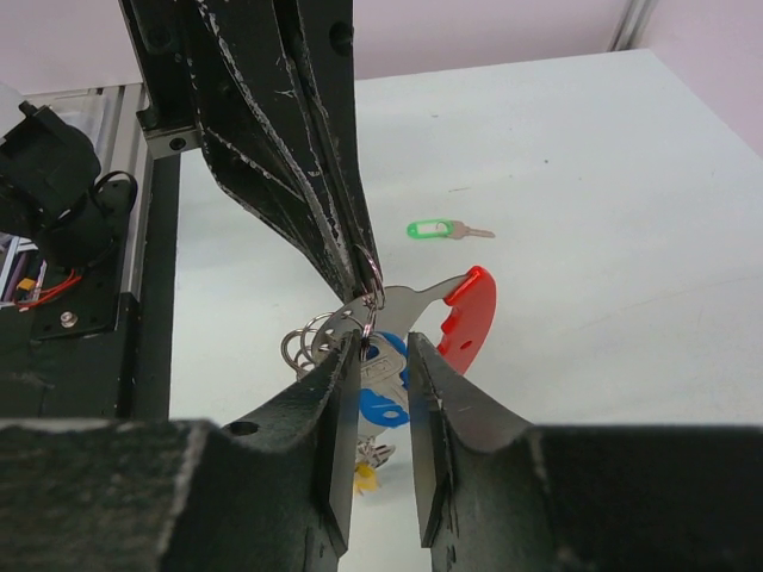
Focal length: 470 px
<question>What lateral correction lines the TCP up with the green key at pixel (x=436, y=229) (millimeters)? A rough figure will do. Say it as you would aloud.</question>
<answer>right fifty-four millimetres</answer>
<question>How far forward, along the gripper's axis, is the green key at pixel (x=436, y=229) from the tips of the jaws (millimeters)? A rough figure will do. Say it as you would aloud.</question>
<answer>two hundred eighty-two millimetres</answer>
